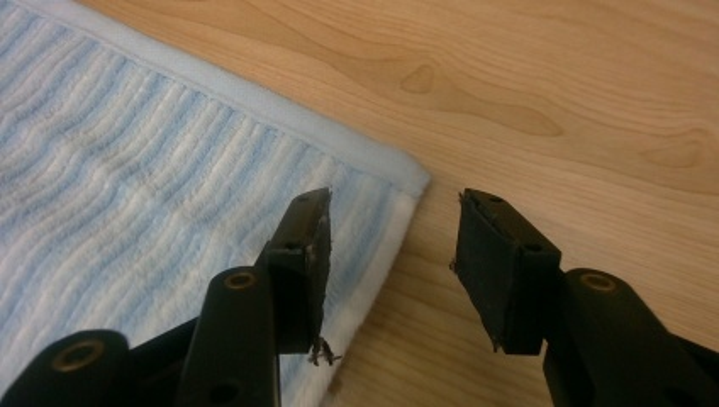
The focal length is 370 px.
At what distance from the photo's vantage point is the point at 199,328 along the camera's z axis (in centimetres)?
5.8

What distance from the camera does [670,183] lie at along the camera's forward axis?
134 mm

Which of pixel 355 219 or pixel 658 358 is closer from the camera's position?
pixel 658 358

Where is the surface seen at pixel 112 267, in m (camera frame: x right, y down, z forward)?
(-0.092, 0.024, 0.137)

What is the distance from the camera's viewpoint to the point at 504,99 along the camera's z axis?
0.480 feet

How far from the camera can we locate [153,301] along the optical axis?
13.3cm

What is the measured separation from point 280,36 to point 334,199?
0.273 feet

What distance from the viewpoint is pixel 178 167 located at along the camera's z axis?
0.146 meters

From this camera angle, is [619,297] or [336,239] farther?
[336,239]

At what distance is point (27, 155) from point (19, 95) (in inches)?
1.18

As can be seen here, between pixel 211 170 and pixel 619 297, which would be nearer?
pixel 619 297

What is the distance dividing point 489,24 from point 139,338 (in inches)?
7.21

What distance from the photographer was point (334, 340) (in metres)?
0.122

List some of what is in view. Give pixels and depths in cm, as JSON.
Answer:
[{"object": "towel", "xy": [160, 170], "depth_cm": 14.6}]

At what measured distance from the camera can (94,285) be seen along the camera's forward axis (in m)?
0.135

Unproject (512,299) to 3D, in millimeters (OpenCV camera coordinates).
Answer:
(31, 19, 74)

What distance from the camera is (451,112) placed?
5.75 inches

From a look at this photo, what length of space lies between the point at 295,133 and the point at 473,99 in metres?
0.072
